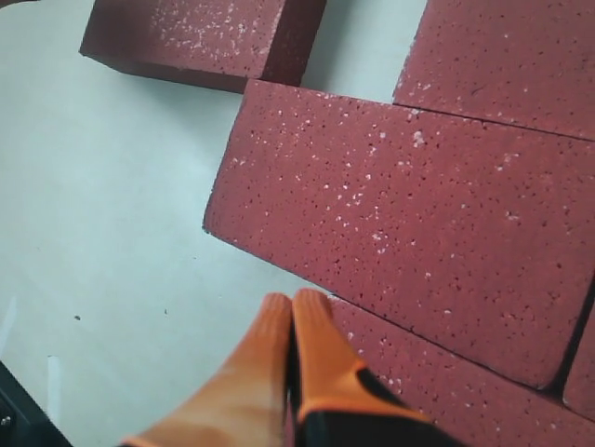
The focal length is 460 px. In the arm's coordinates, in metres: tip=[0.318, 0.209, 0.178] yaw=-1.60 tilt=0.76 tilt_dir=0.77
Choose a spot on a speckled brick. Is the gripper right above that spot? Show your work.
Speckled brick: at (451, 225)
Spot straight below the gripper: (445, 302)
Error right in the image ≈ 0.004 m
Error up in the image ≈ 0.039 m
Image right, in the arm's axes = (cos(yaw), sin(yaw)) = (cos(-1.60), sin(-1.60)) = (-0.029, -1.000)
Image up, in the arm's axes = (-sin(yaw), cos(yaw)) = (1.000, -0.029)
Move = error right * image right + error up * image up = 0.004 * (-0.029, -1.000) + 0.039 * (1.000, -0.029) = (0.039, -0.005) m
Goal = tip + move = (0.318, 0.209) + (0.039, -0.005) = (0.357, 0.204) m
Distance to move = sqrt(0.039^2 + (-0.005)^2) = 0.039 m
Lined up (within 0.02 m)? 0.039 >= 0.02, so no
